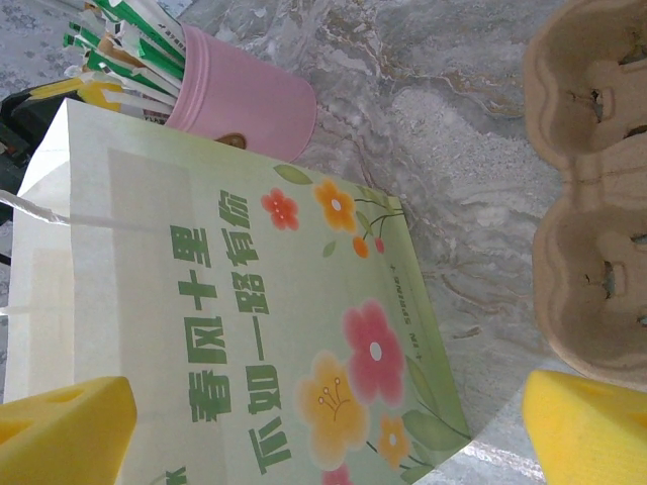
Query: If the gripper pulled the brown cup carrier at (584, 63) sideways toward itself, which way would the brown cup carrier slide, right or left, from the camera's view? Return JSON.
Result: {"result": "left"}
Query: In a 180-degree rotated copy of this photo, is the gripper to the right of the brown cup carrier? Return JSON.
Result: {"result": "yes"}
